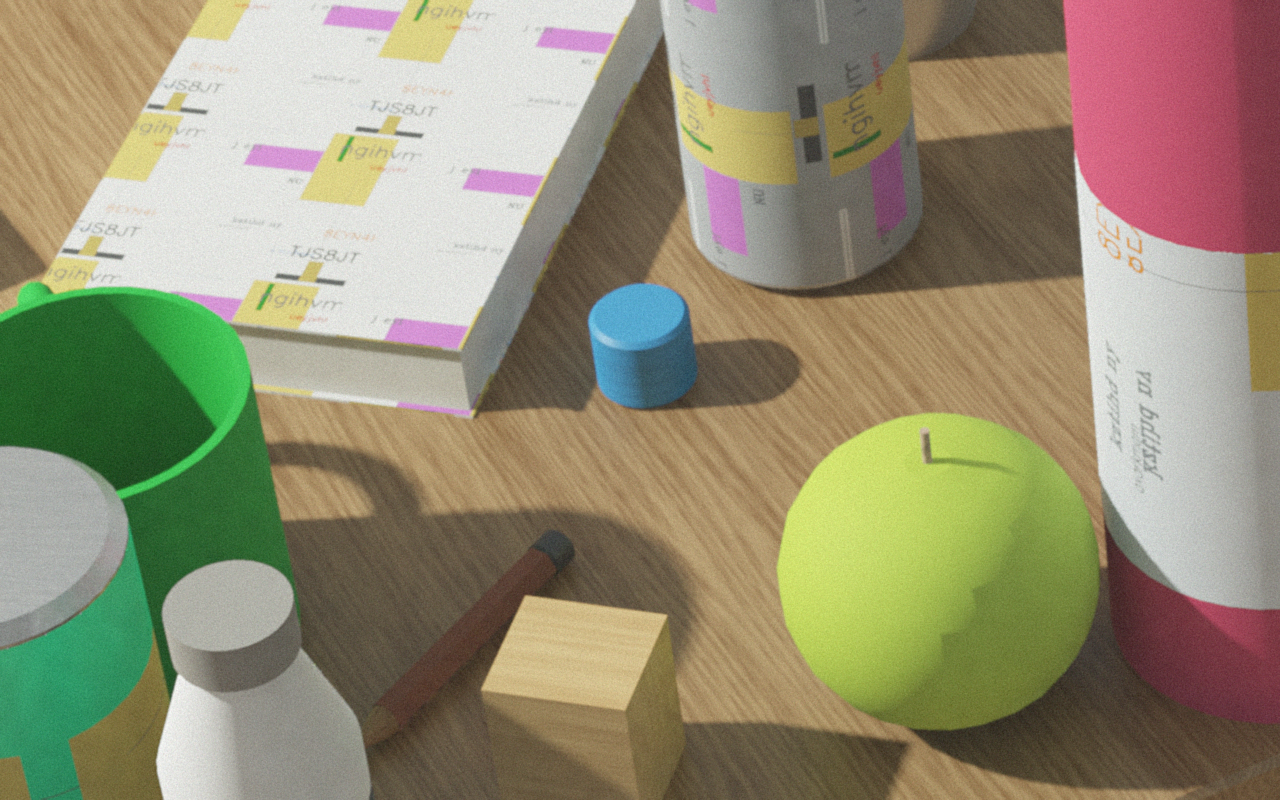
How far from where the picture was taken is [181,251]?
156.6 centimetres

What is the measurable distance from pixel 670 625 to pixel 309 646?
9.6 cm

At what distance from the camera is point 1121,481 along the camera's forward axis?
1389 mm

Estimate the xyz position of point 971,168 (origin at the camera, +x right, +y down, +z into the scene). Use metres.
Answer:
(0.095, -0.066, 1.596)

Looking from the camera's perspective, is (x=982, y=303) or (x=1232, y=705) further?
(x=982, y=303)

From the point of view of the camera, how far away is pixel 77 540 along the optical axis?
1.349 m

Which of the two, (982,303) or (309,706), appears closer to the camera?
(309,706)

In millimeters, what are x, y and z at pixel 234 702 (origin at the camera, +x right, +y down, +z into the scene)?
(-92, 69, 1264)

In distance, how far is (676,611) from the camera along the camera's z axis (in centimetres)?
146.8

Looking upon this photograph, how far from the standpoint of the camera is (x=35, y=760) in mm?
1354

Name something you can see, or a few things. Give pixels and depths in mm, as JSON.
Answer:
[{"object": "cylinder", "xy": [643, 346], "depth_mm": 1516}]

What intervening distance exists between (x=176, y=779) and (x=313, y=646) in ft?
0.641

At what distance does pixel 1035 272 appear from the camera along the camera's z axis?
155.7 centimetres

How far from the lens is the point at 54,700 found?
52.96 inches

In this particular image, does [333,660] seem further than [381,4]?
No

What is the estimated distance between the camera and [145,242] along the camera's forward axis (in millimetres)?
1571

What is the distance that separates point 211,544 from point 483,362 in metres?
0.147

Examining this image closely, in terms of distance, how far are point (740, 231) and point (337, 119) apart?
0.132 meters
